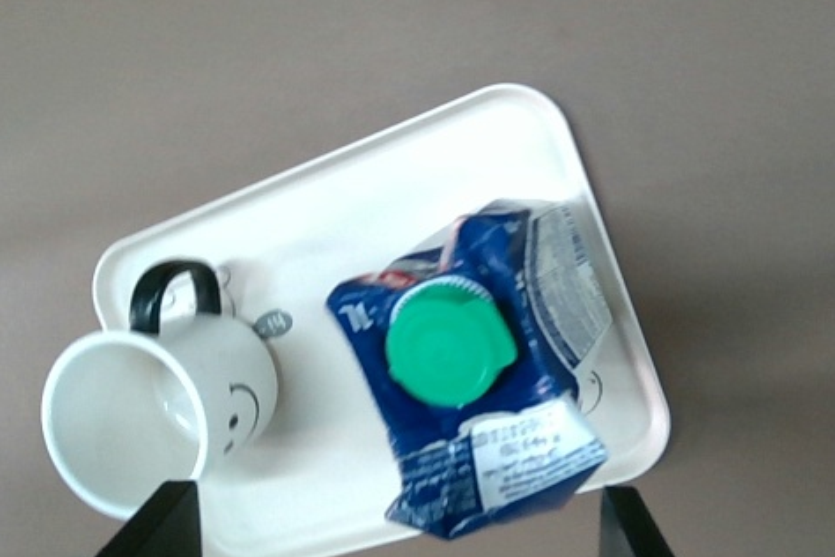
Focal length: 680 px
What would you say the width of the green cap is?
Approximately 3.3 cm.
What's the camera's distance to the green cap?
About 17.7 cm from the camera.
